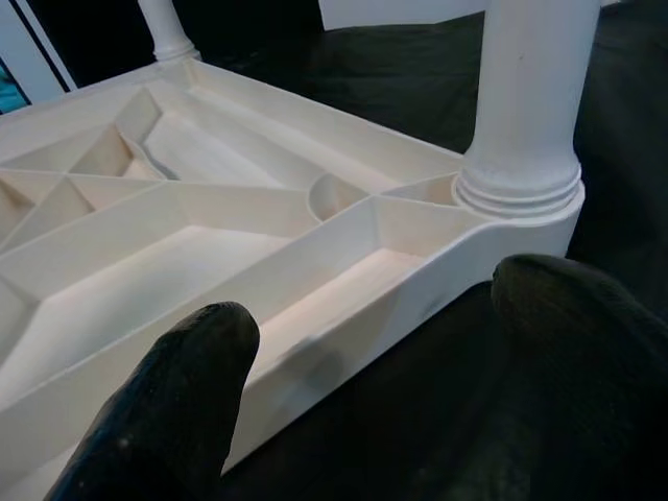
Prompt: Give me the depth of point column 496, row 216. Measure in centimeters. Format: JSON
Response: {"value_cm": 16.7}

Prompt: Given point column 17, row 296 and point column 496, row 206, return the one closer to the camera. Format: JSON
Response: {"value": "point column 496, row 206"}

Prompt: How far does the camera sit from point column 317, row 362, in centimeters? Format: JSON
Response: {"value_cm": 14.3}

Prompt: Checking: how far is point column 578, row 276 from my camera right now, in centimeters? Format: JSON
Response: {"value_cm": 7.8}

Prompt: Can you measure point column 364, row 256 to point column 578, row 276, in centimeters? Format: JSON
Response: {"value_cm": 12.4}

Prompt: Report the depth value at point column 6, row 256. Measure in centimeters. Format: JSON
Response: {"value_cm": 20.4}

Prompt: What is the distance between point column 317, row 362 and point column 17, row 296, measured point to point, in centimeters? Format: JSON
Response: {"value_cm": 16.6}

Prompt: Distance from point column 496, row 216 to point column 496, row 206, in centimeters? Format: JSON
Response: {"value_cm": 0.4}

